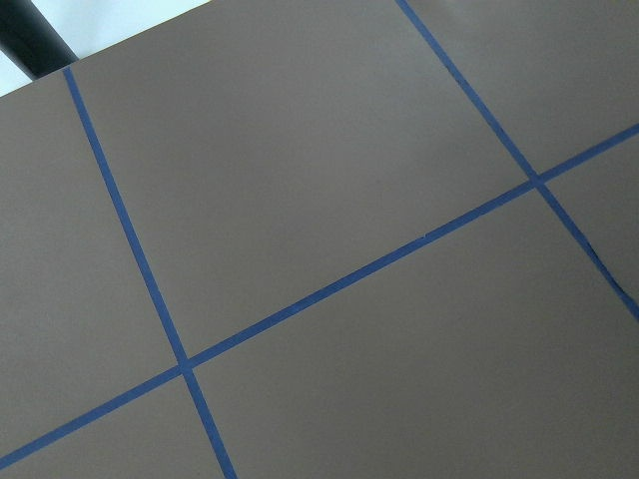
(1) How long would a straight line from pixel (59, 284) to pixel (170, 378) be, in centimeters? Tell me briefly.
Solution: Around 15.8 centimeters, point to point.
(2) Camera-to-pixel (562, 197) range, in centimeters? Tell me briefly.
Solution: About 47.1 centimeters from the camera.
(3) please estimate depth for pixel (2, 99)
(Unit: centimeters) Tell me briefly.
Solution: Approximately 55.6 centimeters.
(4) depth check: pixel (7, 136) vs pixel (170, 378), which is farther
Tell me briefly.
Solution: Pixel (7, 136) lies farther out.
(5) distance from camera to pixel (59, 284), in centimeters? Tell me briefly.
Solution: I'd say 48.1 centimeters.
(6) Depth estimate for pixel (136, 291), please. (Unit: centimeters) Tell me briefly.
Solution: The camera is 47.3 centimeters from pixel (136, 291).
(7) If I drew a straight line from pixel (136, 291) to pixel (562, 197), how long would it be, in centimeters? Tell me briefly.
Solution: About 44.4 centimeters.
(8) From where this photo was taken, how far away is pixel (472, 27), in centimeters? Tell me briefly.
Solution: Close to 54.2 centimeters.
